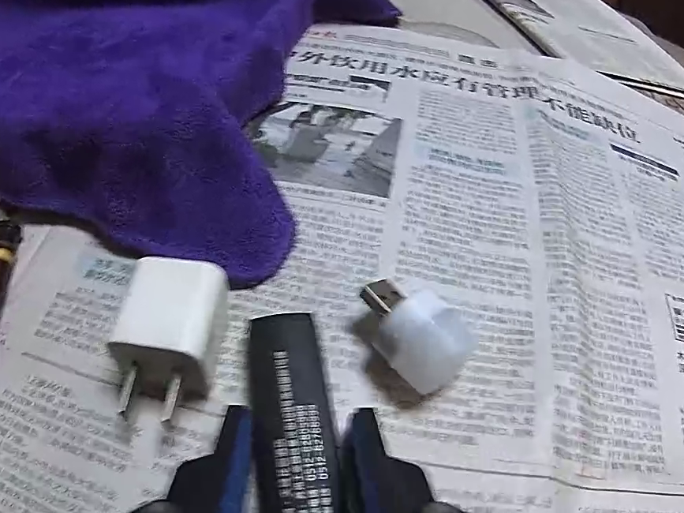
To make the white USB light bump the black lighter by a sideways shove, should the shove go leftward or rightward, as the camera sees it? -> leftward
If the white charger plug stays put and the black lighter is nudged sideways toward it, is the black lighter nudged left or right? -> left
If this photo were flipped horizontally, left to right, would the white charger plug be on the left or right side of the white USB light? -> right
